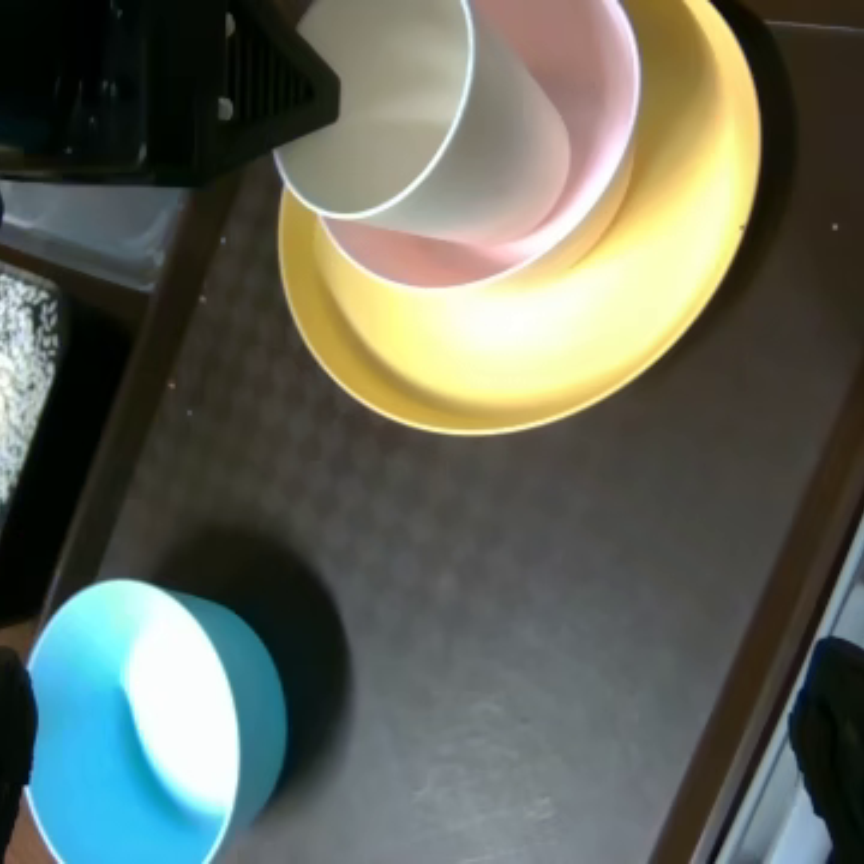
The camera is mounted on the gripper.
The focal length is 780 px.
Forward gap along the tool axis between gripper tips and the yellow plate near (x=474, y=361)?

0.209 metres.

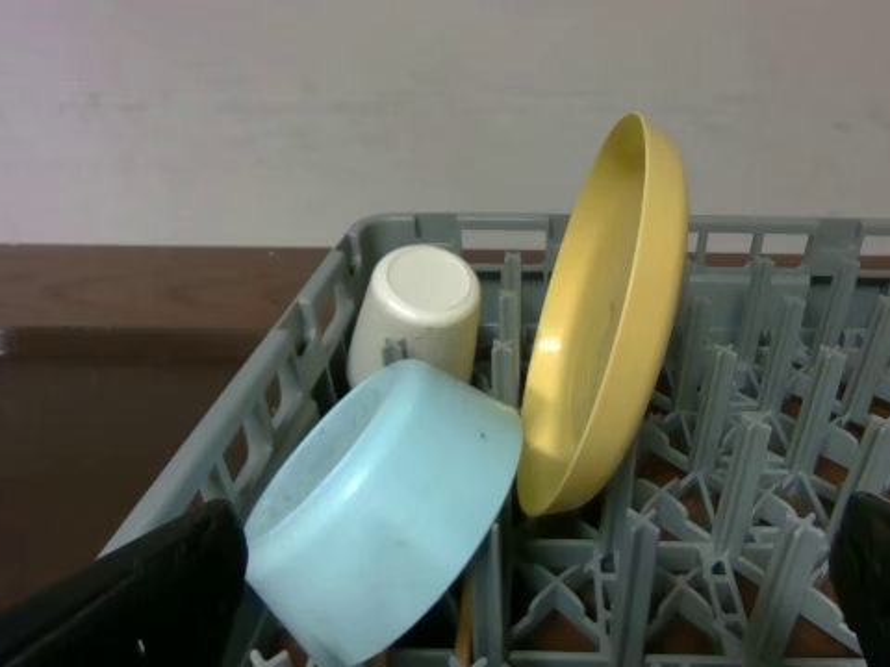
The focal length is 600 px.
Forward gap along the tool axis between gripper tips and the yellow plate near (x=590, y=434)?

0.099 metres.

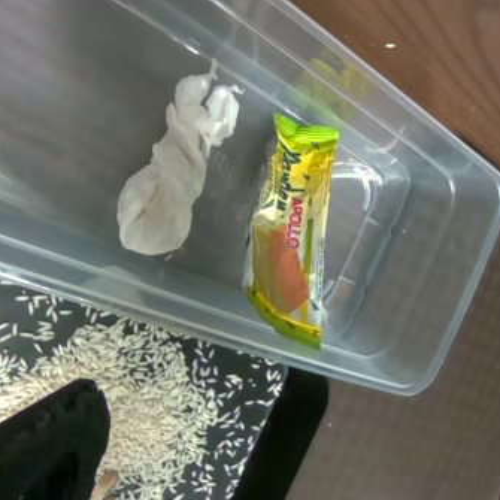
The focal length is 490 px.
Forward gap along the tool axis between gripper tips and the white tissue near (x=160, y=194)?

0.159 metres.

